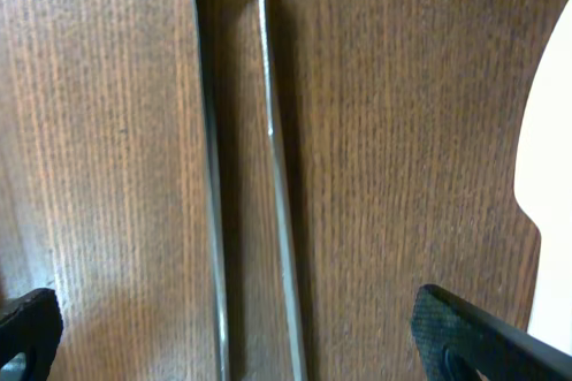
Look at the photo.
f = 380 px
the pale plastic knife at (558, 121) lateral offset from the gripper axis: right: 0.109 metres
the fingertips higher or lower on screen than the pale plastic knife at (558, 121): lower
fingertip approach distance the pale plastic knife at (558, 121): 0.050 metres
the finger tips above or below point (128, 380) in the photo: above
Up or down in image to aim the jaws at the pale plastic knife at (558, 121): up
